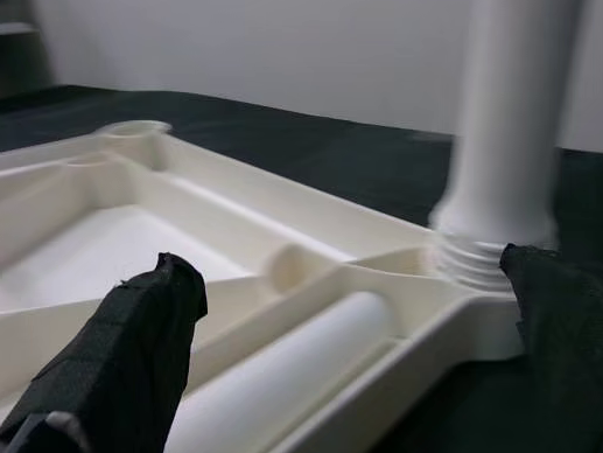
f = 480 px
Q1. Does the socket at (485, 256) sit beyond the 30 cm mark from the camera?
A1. no

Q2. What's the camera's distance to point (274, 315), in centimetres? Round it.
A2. Estimated at 19 cm.

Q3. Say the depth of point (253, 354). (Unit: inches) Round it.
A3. Looks like 7 in.

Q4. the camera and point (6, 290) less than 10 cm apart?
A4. no

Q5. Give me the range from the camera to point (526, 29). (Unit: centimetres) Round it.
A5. Roughly 15 cm.

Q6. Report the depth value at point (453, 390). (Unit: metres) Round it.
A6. About 0.19 m from the camera.

